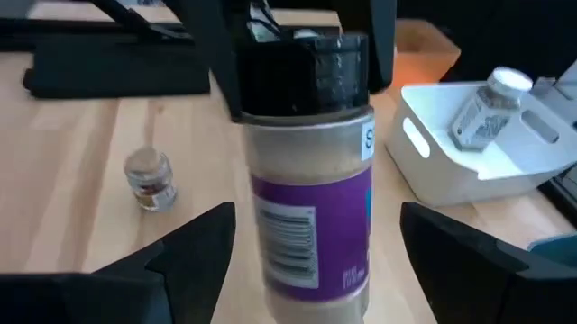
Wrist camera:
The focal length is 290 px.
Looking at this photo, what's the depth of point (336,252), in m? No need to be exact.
Approximately 0.10m.
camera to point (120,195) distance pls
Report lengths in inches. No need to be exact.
Approximately 12in.
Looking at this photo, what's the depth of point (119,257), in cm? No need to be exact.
Approximately 26cm.
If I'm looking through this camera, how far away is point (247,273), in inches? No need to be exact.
Approximately 11in.
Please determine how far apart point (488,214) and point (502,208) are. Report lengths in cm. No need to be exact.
Approximately 3cm.
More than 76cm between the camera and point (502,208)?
Nope.
